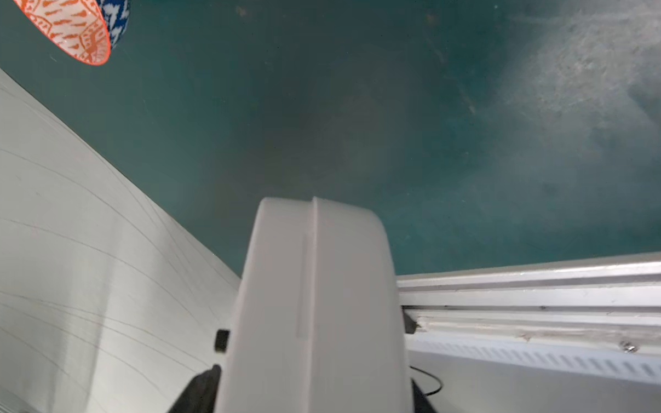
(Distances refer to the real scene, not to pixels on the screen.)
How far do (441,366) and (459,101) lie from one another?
36.3 cm

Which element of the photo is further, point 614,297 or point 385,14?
point 614,297

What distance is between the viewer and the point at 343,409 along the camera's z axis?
7.3 cm

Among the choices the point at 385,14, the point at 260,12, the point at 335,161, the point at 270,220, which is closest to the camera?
the point at 270,220

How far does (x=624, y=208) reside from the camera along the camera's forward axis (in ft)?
0.716

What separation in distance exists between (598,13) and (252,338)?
180mm

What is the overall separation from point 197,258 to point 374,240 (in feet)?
2.099

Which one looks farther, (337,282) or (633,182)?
(633,182)

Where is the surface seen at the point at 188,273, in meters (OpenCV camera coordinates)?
(-0.269, 0.117, 0.672)

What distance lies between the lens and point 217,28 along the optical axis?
0.260 m

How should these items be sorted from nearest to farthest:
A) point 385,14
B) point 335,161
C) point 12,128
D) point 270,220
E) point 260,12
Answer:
point 270,220, point 385,14, point 260,12, point 335,161, point 12,128

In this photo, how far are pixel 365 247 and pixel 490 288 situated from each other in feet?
0.867

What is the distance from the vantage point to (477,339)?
0.390 meters

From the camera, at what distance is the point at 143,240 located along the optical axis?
2.081 ft

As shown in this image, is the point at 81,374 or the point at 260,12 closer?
the point at 260,12

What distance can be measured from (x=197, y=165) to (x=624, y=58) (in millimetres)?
386

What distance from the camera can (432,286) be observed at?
36.8 centimetres

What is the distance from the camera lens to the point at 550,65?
7.18 inches

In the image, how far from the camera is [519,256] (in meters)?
0.282

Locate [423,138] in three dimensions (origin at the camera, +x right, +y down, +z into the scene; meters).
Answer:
(0.059, -0.041, 0.246)

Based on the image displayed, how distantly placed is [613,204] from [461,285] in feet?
0.478

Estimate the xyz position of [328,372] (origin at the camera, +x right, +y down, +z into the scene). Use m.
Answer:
(-0.001, 0.031, 0.077)

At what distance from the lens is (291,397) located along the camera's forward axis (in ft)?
0.241
